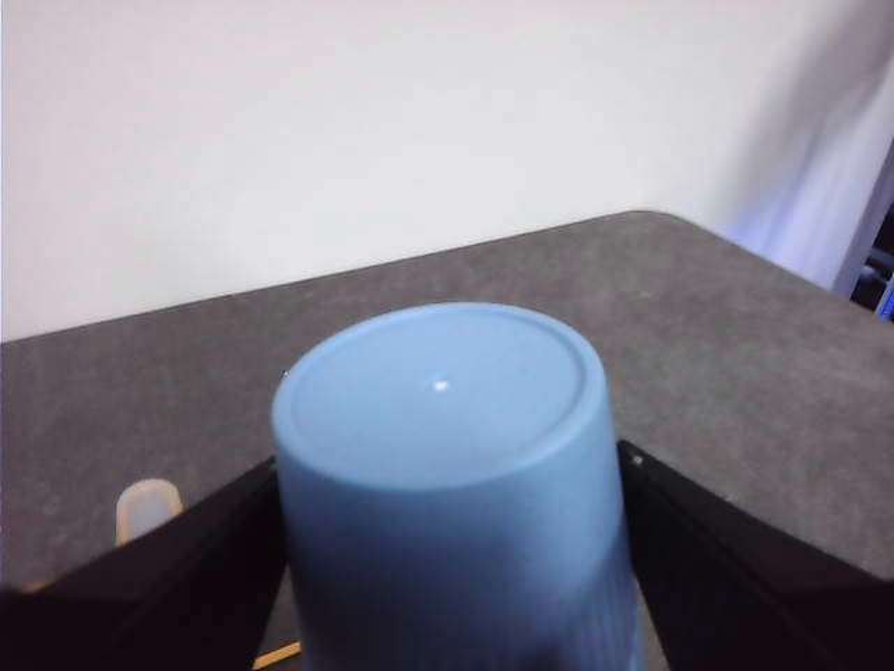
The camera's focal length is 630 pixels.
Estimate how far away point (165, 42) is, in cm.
47.9
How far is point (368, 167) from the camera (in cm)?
61.2
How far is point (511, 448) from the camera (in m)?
0.090
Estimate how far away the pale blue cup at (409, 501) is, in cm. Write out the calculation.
Real size: about 5.5 cm
Opposite edges: (283, 516), (618, 477)
Apparent size = sqrt((618 - 283)^2 + (516 - 477)^2) = 337 px
Distance = focal length * real size / apparent size = 630 * 5.5 / 337 = 10.3 cm
